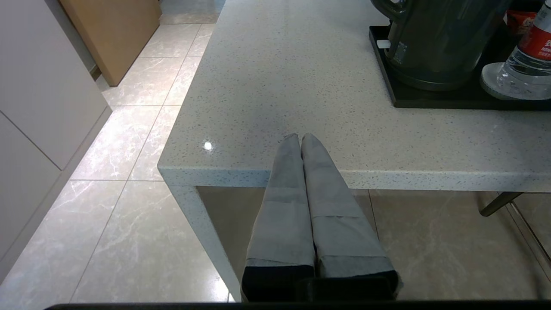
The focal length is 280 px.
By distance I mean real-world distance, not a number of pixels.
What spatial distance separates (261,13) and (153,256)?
48.23 inches

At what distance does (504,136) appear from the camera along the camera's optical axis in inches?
14.59

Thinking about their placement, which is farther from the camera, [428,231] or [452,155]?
[428,231]

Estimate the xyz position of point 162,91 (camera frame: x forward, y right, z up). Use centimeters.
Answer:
(228.1, -94.0, 57.5)

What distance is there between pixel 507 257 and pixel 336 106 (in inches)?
53.75

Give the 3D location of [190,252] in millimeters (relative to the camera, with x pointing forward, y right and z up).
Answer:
(1355, -422, -454)

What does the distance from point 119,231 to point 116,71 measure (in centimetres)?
153.3

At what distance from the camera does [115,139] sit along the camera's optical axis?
1933 millimetres

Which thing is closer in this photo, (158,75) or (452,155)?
(452,155)

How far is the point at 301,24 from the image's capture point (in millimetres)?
585

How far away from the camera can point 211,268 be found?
129.6 centimetres

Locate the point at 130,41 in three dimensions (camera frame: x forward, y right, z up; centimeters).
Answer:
(253.9, -135.3, 110.1)

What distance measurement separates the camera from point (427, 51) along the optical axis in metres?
0.400

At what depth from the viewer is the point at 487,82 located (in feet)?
1.371

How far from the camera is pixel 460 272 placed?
121.4 cm

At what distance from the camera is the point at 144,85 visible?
2353 mm

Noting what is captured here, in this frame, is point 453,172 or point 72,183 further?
point 72,183

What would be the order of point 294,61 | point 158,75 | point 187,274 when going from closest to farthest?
1. point 294,61
2. point 187,274
3. point 158,75

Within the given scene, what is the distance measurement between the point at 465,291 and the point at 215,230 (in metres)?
1.199

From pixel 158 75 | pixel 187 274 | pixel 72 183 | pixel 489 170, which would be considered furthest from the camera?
pixel 158 75

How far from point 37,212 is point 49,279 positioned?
1.341 feet

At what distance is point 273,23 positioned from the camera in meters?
0.595

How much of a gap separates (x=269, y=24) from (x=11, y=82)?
148.9 cm
